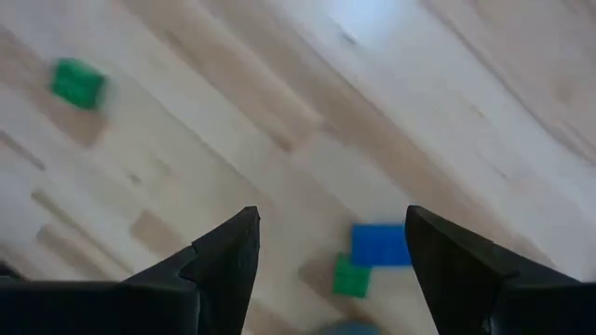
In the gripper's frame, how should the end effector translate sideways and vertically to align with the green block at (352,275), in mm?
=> 34 millimeters to the right / 126 millimeters down
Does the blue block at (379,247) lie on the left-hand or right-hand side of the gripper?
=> right
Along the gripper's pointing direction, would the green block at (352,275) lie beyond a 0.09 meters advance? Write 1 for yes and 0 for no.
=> 1
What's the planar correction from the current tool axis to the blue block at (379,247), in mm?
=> 54 millimeters to the right / 93 millimeters down
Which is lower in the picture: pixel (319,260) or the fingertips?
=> pixel (319,260)
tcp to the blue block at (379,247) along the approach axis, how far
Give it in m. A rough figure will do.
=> 0.12 meters
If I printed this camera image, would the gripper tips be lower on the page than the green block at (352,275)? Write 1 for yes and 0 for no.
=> 0
